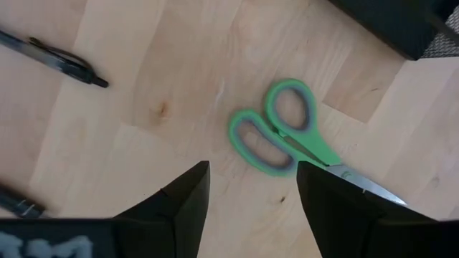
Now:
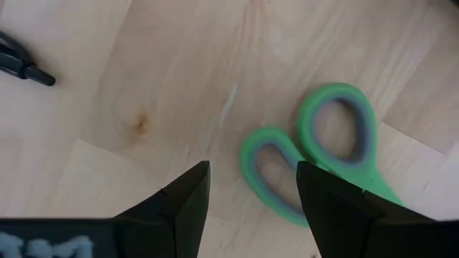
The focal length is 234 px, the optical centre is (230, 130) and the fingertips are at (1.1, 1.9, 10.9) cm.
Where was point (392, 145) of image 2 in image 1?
[330, 118]
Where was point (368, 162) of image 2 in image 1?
[313, 130]
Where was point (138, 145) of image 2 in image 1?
[161, 124]
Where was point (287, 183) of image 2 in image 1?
[262, 145]
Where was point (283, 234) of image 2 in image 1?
[262, 183]
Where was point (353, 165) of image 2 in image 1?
[303, 132]
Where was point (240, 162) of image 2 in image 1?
[229, 134]
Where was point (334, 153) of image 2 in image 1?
[291, 125]
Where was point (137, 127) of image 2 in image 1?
[160, 113]
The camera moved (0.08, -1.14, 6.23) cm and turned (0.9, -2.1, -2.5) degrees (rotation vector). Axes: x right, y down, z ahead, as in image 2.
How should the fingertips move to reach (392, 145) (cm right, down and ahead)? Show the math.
In image 1: (330, 118)
Lens distortion: small
With the camera's turn undone = (330, 118) rotated by (-0.9, 2.1, 2.5) degrees = (341, 126)
Shift in x = 341 - 392 = -51 px
Pixels from centre = 341 - 230 = 111 px
Depth = (focal length * move right - pixels from centre * move ahead) / shift = (234 * 0.08 - 111 * 6.23) / (-51) = (18.72 - 691.53) / (-51) = -672.81 / (-51) = 13.2 cm
Right of the camera ~ 9.3 cm
Down from the camera ~ 0.8 cm
From the fingertips = (right, down, depth) - fingertips = (9.3, 0.8, 13.2) - (1.1, 1.9, 10.9) = (8.2, -1.1, 2.3) cm
Would the fingertips close on that exact spot? no
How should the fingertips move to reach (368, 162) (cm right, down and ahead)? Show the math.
In image 1: (313, 130)
Lens distortion: small
With the camera's turn undone = (313, 130) rotated by (-0.9, 2.1, 2.5) degrees = (323, 138)
Shift in x = 323 - 368 = -45 px
Pixels from centre = 323 - 230 = 93 px
Depth = (focal length * move right - pixels from centre * move ahead) / shift = (234 * 0.08 - 93 * 6.23) / (-45) = (18.72 - 579.39) / (-45) = -560.67 / (-45) = 12.5 cm
Right of the camera = (x - centre x) * depth / focal length = (368 - 230) * 12.5 / 234 = 7.4 cm
Down from the camera = (y - centre y) * depth / focal length = (162 - 130) * 12.5 / 234 = 1.7 cm
From the fingertips = (right, down, depth) - fingertips = (7.4, 1.7, 12.5) - (1.1, 1.9, 10.9) = (6.3, -0.2, 1.6) cm
Would the fingertips close on that exact spot? no
